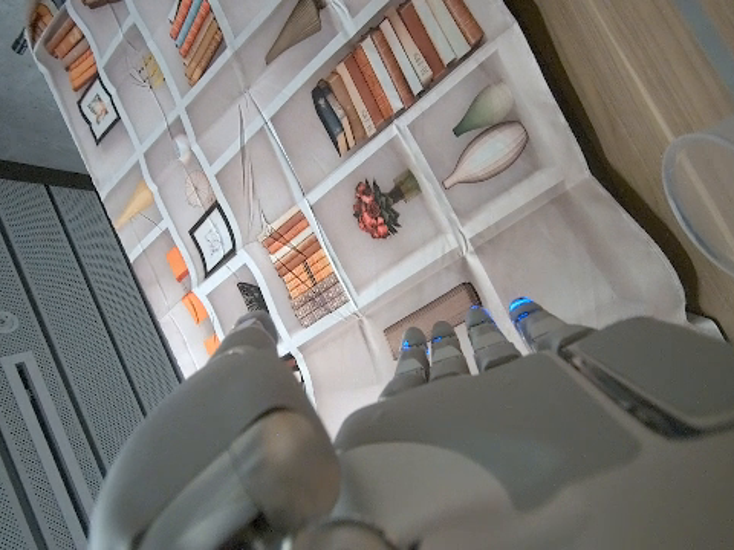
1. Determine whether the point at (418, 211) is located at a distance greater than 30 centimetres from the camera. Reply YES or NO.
YES
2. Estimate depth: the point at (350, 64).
56.4 centimetres.
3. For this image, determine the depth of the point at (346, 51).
It's about 56.5 centimetres away.
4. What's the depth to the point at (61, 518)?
The camera is 92.4 centimetres from the point at (61, 518).
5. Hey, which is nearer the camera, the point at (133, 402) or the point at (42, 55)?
Should be the point at (42, 55).
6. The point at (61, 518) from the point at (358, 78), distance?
Approximately 133.6 centimetres.
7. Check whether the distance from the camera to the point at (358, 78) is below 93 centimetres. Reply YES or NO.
YES
